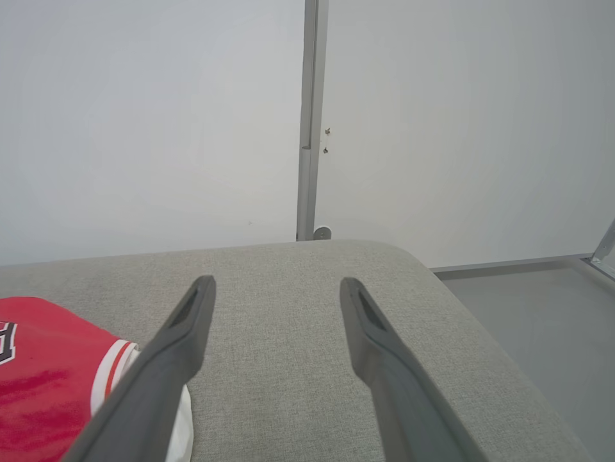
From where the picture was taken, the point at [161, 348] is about 7.1 cm away.
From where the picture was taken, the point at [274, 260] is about 44.0 cm away.
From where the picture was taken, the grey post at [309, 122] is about 62.3 cm away.
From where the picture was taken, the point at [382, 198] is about 78.2 cm away.
